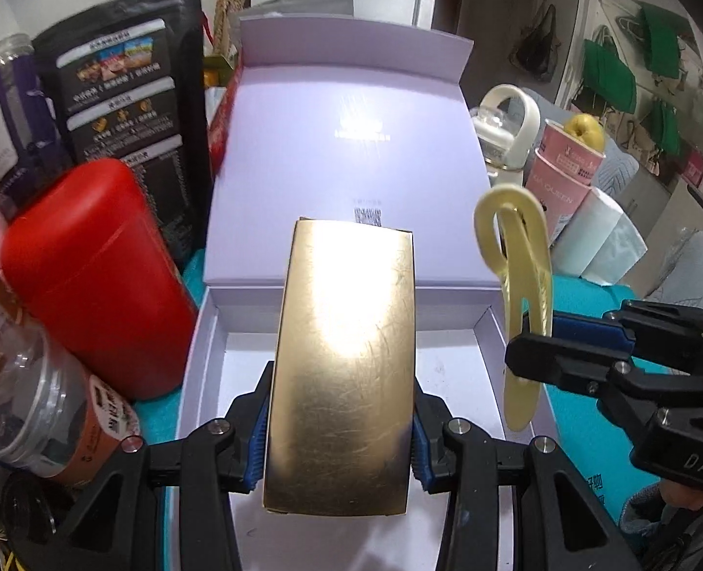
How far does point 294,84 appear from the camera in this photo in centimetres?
22.2

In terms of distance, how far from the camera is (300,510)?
0.223 feet

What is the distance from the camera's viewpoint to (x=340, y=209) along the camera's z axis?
0.203 meters

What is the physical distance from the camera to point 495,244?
82mm

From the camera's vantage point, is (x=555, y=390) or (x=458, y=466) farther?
(x=555, y=390)

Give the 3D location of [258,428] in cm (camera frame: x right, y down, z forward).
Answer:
(-2.6, 4.1, 7.6)

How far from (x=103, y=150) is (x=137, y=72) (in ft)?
0.205

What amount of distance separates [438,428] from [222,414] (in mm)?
158

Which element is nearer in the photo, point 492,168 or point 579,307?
point 492,168

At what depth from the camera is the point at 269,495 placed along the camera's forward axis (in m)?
0.069

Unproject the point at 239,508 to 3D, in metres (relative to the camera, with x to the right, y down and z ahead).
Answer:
(-0.068, 0.139, 0.138)

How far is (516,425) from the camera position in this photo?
11.1 centimetres

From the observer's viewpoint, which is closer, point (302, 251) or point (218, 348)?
point (302, 251)

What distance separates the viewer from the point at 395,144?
0.724 feet

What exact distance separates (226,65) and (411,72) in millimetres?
287

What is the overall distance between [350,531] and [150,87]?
1.081 ft

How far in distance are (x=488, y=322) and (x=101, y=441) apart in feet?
0.931

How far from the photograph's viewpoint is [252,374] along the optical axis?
20.2 centimetres

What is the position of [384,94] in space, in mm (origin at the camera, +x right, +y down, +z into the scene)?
(32, -175, 232)

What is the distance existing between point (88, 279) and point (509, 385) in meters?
0.198

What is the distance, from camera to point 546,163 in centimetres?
26.6

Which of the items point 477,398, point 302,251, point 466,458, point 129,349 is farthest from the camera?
point 477,398

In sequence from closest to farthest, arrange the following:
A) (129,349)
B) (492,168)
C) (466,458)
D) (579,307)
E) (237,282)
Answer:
1. (466,458)
2. (129,349)
3. (237,282)
4. (492,168)
5. (579,307)
